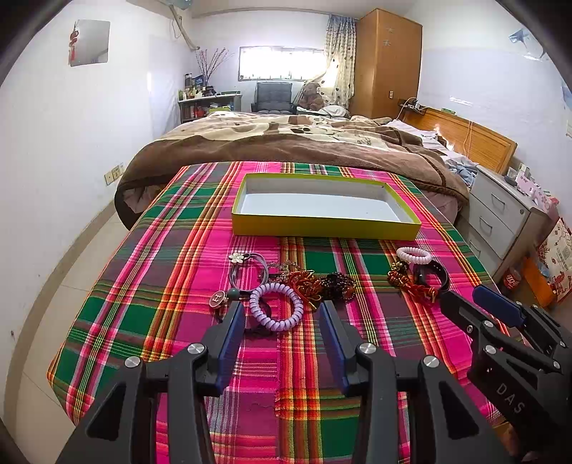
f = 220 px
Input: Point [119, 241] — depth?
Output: Depth: 108.9 cm.
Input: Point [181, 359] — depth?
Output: Depth: 6.8 cm.
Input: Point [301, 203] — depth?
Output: Depth: 37.0 cm.
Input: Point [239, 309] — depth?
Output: Depth: 11.0 cm.
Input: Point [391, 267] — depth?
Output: Depth: 25.5 cm.
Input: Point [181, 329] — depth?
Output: Depth: 18.3 cm.
